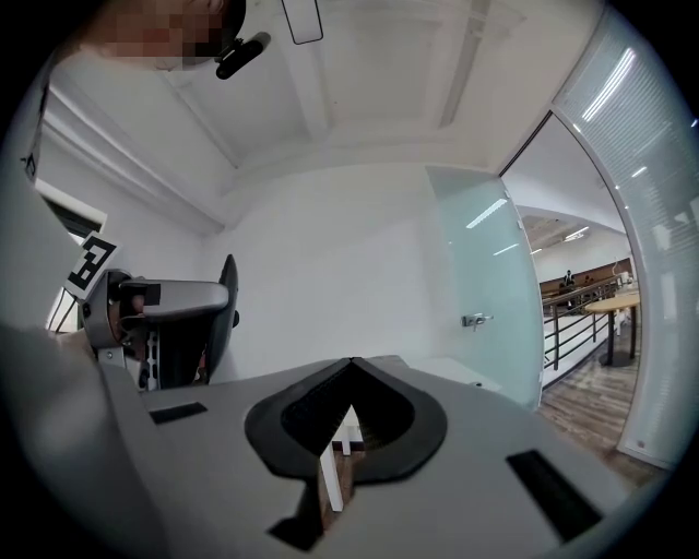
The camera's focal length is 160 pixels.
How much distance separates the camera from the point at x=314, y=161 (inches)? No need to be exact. 64 in from the camera.
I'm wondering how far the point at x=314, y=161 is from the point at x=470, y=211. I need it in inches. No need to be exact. Best guess: 66 in.
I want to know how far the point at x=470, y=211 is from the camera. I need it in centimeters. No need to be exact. 115 cm.
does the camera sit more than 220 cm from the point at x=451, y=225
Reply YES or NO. NO
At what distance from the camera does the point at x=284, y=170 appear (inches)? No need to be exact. 64 in, roughly.
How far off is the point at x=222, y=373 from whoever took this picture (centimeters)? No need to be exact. I'd say 115 cm.
